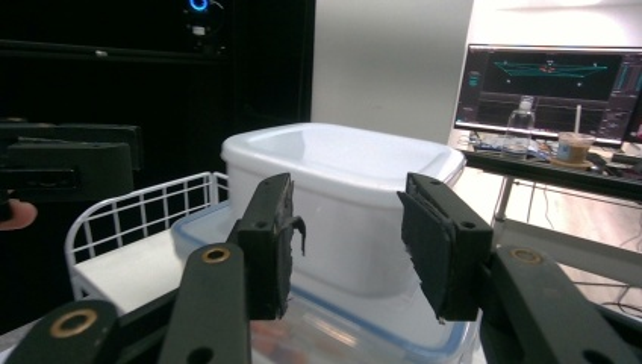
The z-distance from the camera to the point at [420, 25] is 142 centimeters.
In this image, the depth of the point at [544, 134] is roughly 133 centimeters.
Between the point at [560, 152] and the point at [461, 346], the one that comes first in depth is the point at [461, 346].
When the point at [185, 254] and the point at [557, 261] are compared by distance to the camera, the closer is the point at [185, 254].
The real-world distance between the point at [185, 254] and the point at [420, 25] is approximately 151 centimeters.
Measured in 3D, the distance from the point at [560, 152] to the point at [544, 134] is 36 centimeters.
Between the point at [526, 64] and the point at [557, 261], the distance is 86 centimeters.
